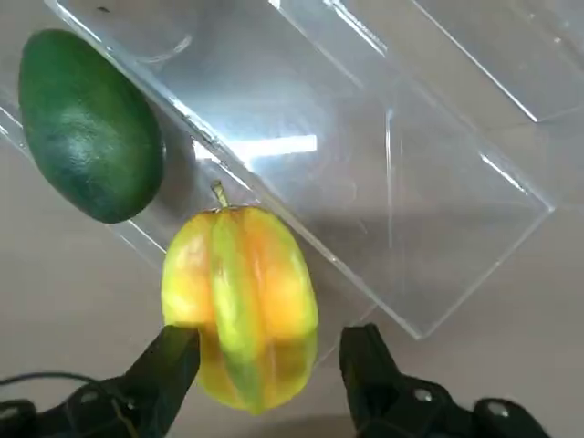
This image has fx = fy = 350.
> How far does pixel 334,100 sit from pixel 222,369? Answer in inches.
6.7
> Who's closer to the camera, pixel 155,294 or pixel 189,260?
pixel 189,260
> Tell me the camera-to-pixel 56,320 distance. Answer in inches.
9.7
